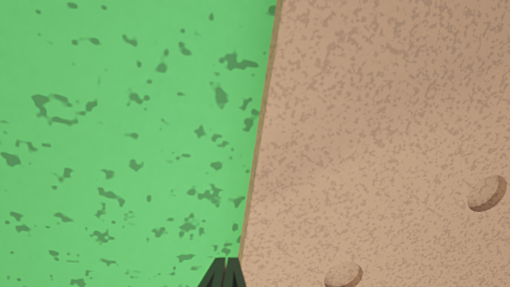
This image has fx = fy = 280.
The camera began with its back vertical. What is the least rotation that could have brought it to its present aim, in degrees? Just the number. 67
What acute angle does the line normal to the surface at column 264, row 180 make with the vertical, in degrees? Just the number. 0
